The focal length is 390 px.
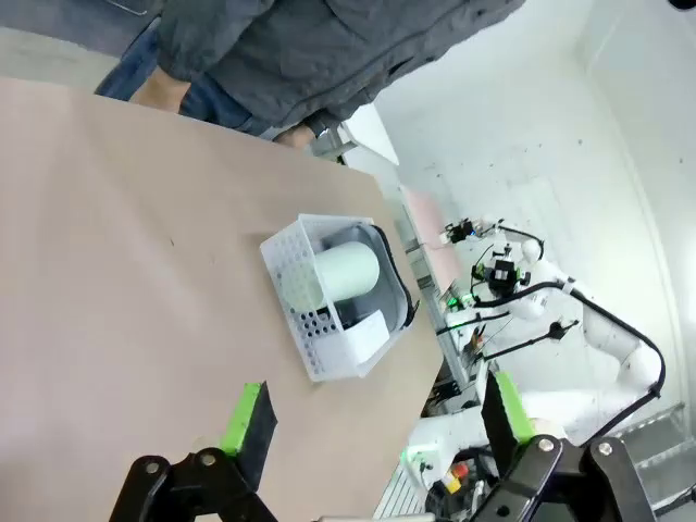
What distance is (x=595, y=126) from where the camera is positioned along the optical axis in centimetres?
257.3

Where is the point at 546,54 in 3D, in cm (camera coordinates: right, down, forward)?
(154.4, -164.9, 248.4)

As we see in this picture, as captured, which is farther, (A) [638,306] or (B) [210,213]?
(A) [638,306]

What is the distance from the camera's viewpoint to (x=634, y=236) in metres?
2.585

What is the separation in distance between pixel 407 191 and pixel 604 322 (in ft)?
4.413

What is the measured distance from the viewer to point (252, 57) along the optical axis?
20.38 inches

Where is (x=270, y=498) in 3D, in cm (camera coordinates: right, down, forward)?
(-7.9, 23.4, 34.7)

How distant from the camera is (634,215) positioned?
256.0 centimetres

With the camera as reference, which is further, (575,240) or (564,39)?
(575,240)

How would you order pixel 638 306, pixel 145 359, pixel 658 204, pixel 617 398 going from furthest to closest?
pixel 638 306, pixel 658 204, pixel 617 398, pixel 145 359

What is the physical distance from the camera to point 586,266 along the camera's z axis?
2.801 meters

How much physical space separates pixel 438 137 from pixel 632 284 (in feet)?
6.739

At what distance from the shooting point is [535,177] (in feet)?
9.417

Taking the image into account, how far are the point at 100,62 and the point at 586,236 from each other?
3.372 metres

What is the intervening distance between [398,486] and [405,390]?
318 millimetres

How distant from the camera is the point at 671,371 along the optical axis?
256.1 cm

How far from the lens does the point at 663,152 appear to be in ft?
6.210

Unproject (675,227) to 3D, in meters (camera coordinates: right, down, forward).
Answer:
(2.317, -0.277, 2.085)

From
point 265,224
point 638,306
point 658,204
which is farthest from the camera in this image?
point 638,306

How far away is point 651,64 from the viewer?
1548mm

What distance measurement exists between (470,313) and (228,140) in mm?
1852

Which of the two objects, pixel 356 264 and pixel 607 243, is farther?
pixel 607 243

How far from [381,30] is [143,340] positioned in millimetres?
505
